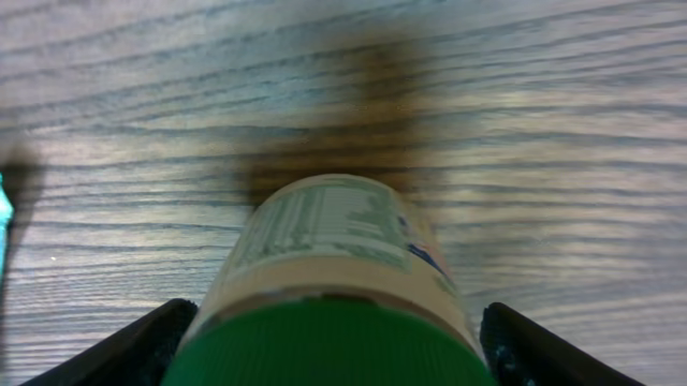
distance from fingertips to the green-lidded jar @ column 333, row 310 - 41 mm.
